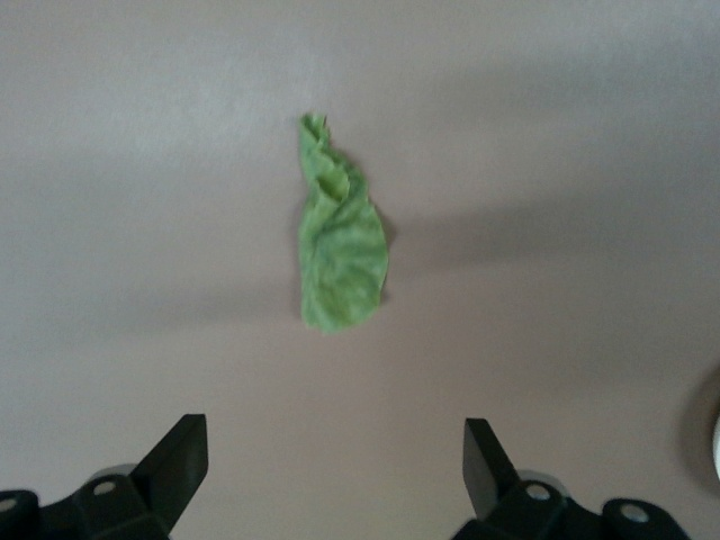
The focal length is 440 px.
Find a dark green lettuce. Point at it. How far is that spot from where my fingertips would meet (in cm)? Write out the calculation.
Where the fingertips would meet: at (336, 439), depth ≈ 16.4 cm
Dark green lettuce: at (338, 250), depth ≈ 31.9 cm
Ahead = object depth - fingertip depth = 31.9 - 16.4 = 15.5 cm
Right of the fingertips ≈ -0.8 cm
Down from the fingertips ≈ -8.0 cm
Total distance = √(ahead² + right² + down²) = √(15.5² + (-0.8)² + (-8.0)²) = 17.5 cm
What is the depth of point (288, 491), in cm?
42.4
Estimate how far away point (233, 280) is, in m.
0.343
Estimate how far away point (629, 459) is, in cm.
38.7
